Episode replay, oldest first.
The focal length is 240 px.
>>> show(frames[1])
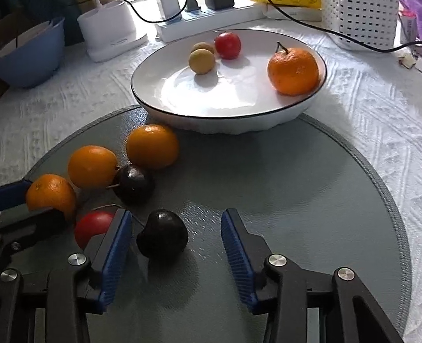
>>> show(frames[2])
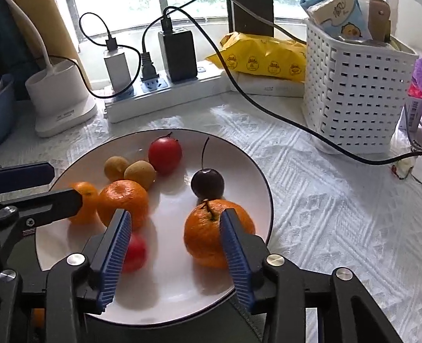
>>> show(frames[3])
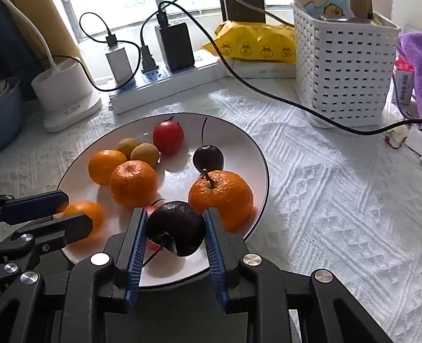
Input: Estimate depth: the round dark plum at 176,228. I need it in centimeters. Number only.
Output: 10.8
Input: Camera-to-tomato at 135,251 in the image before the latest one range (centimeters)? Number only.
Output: 13.4
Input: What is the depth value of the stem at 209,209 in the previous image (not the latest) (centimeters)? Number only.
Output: 14.2
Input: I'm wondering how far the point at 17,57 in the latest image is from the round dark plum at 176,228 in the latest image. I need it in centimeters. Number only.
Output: 45.4
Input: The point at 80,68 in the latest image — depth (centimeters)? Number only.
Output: 30.6
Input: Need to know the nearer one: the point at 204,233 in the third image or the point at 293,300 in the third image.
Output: point at 293,300 in the third image
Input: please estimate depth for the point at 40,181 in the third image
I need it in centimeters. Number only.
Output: 23.4
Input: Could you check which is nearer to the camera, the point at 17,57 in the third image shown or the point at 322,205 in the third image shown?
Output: point at 322,205 in the third image shown
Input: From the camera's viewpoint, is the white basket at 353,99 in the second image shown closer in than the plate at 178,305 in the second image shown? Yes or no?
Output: no
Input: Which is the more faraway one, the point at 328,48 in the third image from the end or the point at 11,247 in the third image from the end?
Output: point at 328,48 in the third image from the end
